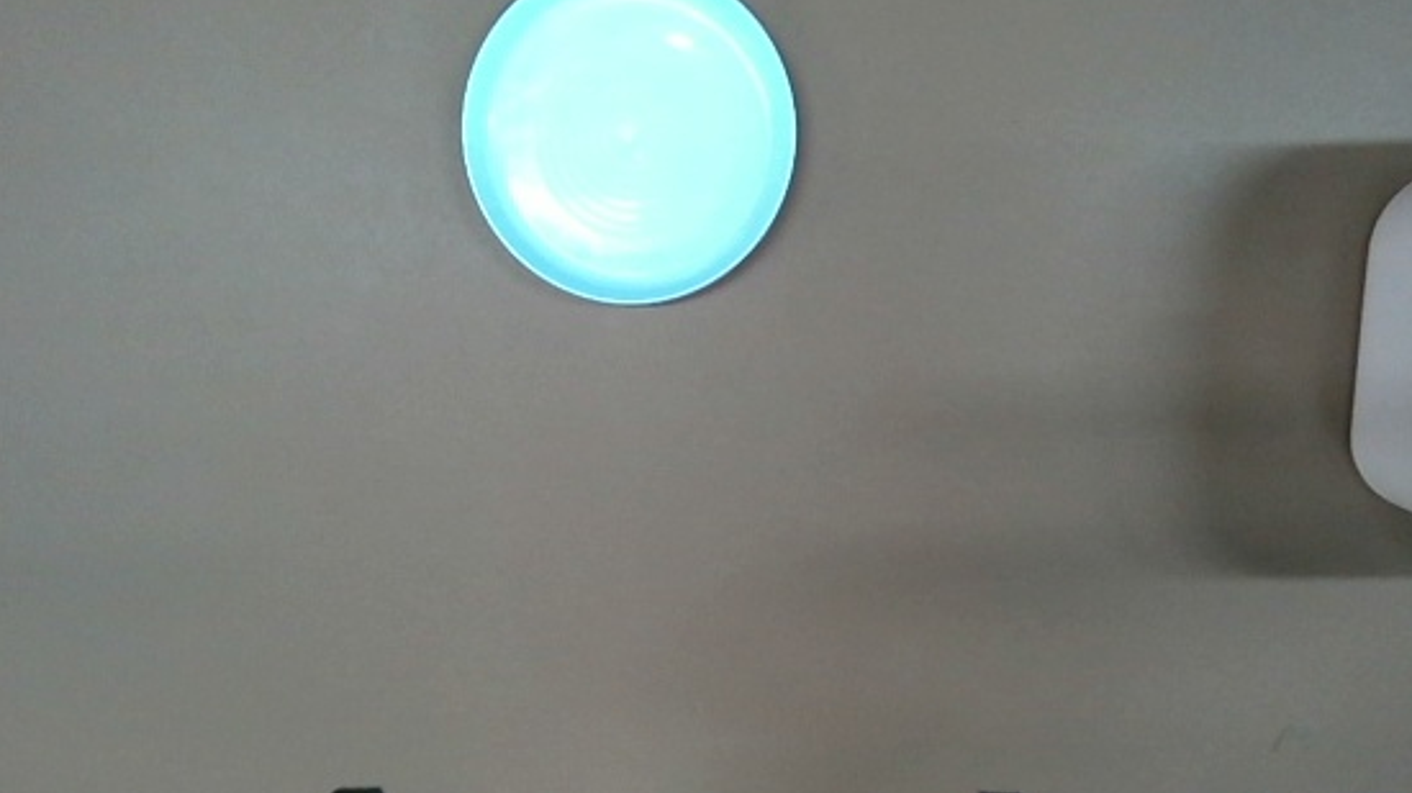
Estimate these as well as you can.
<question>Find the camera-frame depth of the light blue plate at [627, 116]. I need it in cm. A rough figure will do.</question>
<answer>approx. 56 centimetres</answer>
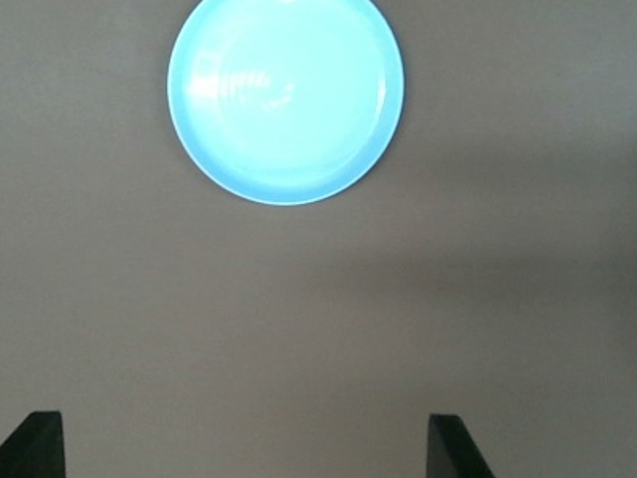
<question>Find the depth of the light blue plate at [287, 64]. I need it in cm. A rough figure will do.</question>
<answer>approx. 49 centimetres</answer>
